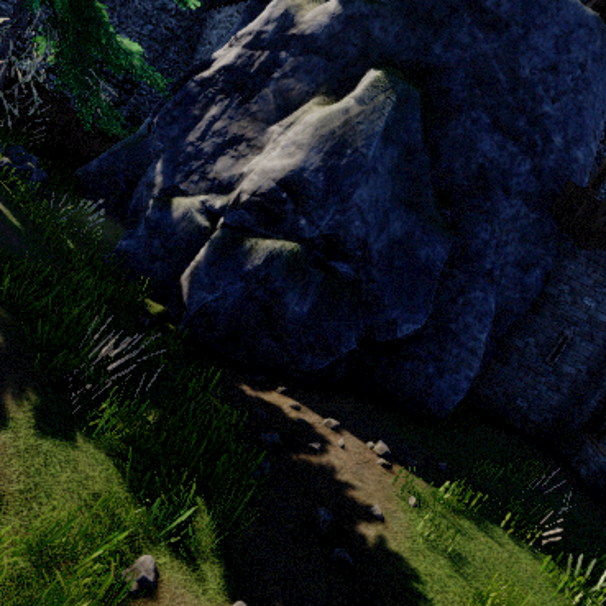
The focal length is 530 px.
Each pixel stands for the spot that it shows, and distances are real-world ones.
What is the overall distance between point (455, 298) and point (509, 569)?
578cm

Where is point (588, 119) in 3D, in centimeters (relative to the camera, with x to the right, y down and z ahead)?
(682, -433, 1241)

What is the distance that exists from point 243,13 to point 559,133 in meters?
8.94

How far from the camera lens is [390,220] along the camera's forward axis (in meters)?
10.2

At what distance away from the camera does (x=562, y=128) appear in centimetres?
1211

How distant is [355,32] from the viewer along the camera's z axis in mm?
11955

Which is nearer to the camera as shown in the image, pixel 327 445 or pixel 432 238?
pixel 327 445

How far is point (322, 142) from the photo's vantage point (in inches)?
407

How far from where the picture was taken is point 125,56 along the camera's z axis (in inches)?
434

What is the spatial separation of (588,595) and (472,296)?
6.26 metres

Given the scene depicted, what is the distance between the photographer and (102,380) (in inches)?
252

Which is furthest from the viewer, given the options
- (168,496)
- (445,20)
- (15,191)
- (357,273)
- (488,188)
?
(445,20)

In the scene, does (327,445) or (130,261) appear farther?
(130,261)

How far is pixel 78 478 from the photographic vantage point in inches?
198

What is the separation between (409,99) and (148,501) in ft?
29.3

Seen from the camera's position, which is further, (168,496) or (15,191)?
(15,191)

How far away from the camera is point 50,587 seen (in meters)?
3.75

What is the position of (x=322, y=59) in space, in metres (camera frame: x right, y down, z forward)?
(0.47, -5.24, 11.77)

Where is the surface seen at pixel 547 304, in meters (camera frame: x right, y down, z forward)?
(6.04, 0.07, 12.62)

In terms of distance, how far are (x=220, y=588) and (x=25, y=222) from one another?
708 cm

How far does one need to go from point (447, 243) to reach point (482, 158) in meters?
2.21

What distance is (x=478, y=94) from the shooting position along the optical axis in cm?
1183

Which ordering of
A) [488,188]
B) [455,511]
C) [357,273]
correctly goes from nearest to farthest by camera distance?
[455,511] → [357,273] → [488,188]
